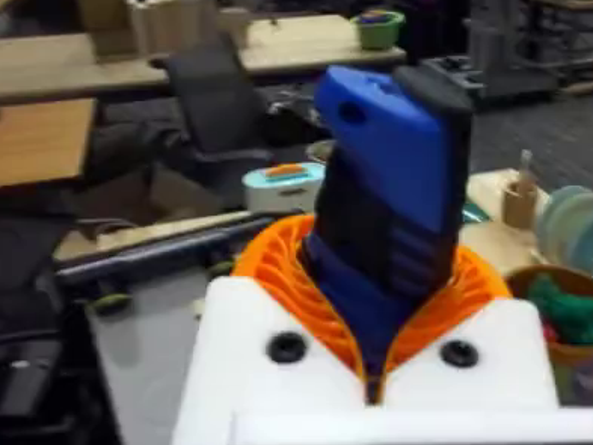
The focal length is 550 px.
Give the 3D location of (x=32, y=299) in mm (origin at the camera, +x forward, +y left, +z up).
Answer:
(756, 337, -98)

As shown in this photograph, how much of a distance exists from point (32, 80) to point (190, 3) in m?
0.75

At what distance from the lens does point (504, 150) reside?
3.30 meters

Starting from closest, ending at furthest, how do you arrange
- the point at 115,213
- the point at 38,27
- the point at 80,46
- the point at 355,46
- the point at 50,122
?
the point at 115,213 < the point at 50,122 < the point at 355,46 < the point at 80,46 < the point at 38,27

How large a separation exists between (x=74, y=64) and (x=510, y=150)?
2432mm

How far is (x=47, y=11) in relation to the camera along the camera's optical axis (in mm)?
4760

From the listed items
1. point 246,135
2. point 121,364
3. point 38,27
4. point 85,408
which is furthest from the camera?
point 38,27

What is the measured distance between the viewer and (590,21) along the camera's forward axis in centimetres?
476.0

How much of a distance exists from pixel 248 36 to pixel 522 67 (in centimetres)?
262.2

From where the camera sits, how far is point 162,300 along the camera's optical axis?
0.33 meters

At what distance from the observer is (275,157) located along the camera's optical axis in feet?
5.66

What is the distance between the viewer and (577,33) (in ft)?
14.51

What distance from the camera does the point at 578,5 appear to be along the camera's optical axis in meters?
3.77

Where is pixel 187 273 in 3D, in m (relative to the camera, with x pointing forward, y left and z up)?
(0.336, 0.063, -0.030)

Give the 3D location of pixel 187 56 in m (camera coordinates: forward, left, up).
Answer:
(1.772, 0.339, 0.526)

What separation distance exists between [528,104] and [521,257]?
11.831 feet

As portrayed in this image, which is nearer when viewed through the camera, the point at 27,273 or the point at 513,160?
the point at 27,273

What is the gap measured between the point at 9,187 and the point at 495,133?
9.755ft

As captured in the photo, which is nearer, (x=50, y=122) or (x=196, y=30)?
(x=50, y=122)

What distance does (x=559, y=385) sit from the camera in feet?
1.74

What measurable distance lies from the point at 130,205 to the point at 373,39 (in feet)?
5.04

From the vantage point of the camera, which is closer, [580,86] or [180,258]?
[180,258]

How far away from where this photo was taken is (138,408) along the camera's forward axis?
0.32 metres
